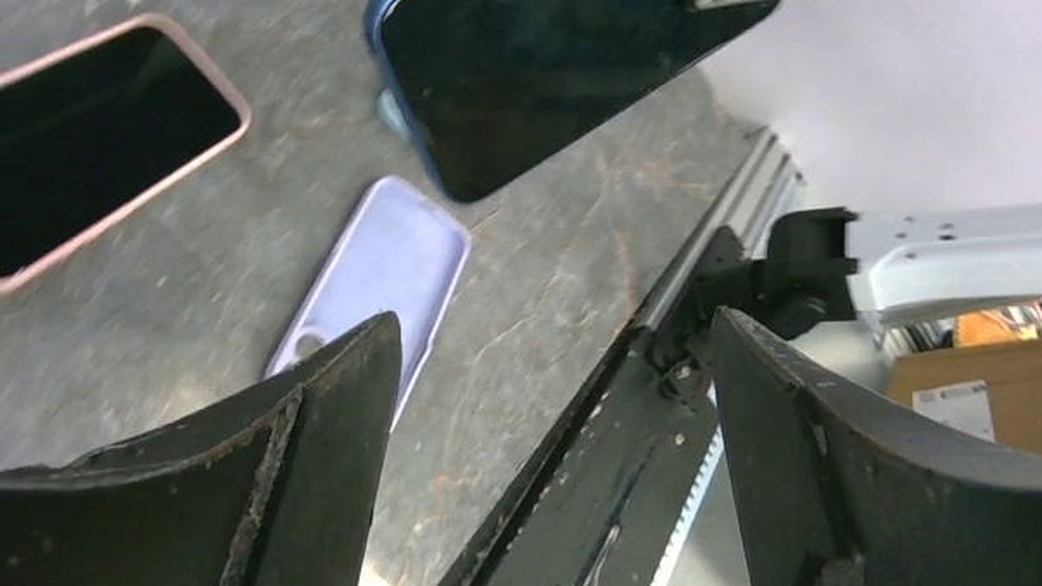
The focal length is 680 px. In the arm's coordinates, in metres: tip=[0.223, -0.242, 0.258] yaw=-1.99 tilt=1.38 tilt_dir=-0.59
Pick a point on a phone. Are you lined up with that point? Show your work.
Phone: at (121, 111)
Where the gripper would land if lowered straight down: (222, 446)
Error right in the image ≈ -0.080 m
Error up in the image ≈ 0.149 m
Image right, in the arm's axes = (cos(yaw), sin(yaw)) = (cos(-1.99), sin(-1.99)) = (-0.407, -0.913)
Image up, in the arm's axes = (-sin(yaw), cos(yaw)) = (0.913, -0.407)
Move = error right × image right + error up × image up = -0.080 × (-0.407, -0.913) + 0.149 × (0.913, -0.407) = (0.169, 0.012) m
New position = tip + move = (0.223, -0.242) + (0.169, 0.012) = (0.392, -0.230) m
Length of the move = √(0.169² + 0.012²) = 0.169 m
Lined up (within 0.02 m)? 0.169 ≥ 0.02, so no
